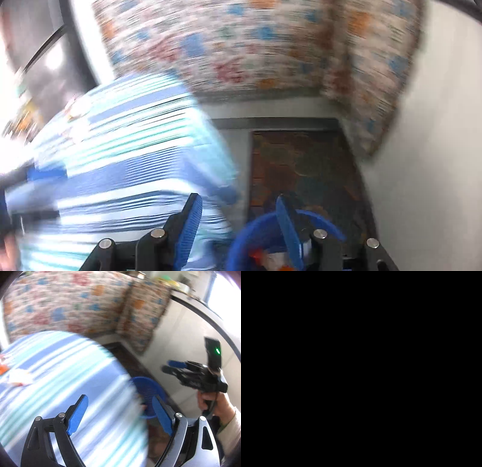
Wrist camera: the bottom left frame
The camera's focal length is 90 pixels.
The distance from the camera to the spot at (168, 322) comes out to 501 millimetres.
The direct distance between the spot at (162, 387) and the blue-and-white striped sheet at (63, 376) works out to 742 millimetres.
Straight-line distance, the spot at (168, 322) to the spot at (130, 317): 314 millimetres.
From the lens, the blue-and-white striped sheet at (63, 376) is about 188 millimetres away.
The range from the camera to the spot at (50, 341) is 257 millimetres.
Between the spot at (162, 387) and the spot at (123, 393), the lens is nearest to the spot at (123, 393).
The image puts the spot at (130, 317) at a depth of 664 millimetres.
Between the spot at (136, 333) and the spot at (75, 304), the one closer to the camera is the spot at (75, 304).
